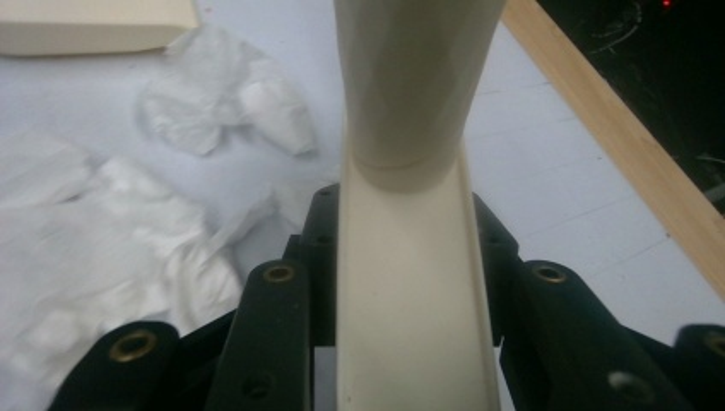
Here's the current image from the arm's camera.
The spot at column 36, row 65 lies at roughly 15.5 cm from the camera.
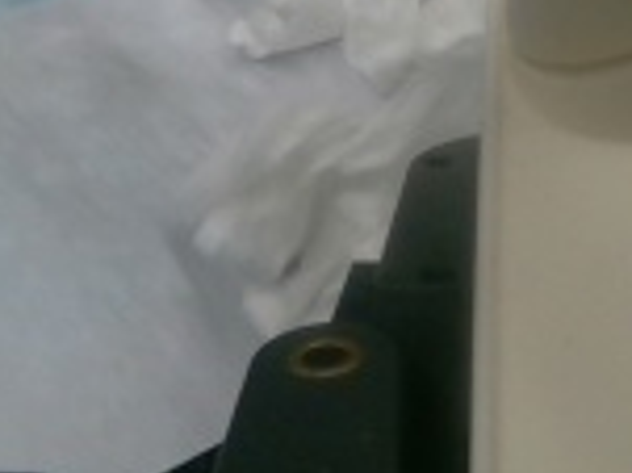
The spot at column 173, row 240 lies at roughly 19.9 cm from the camera.
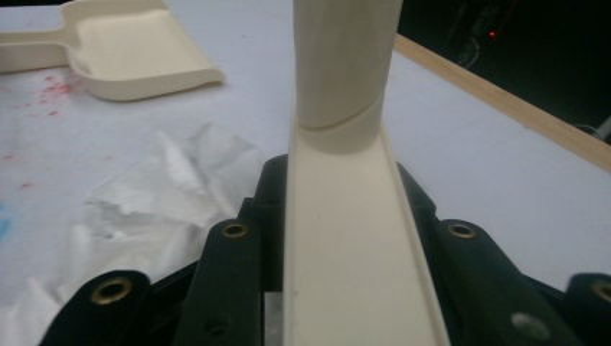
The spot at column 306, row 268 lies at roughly 6.9 cm from the camera.
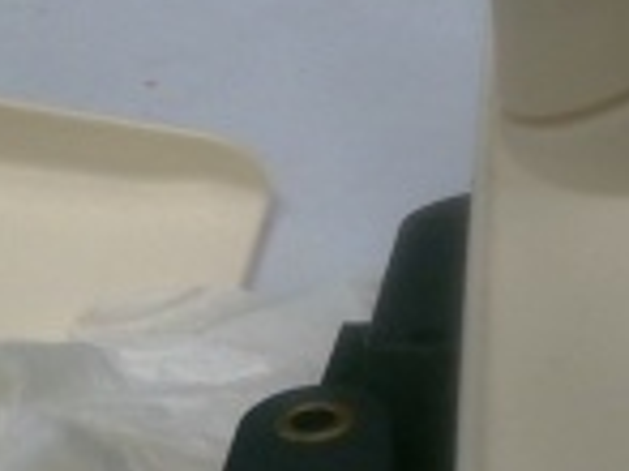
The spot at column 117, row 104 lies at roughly 27.4 cm from the camera.
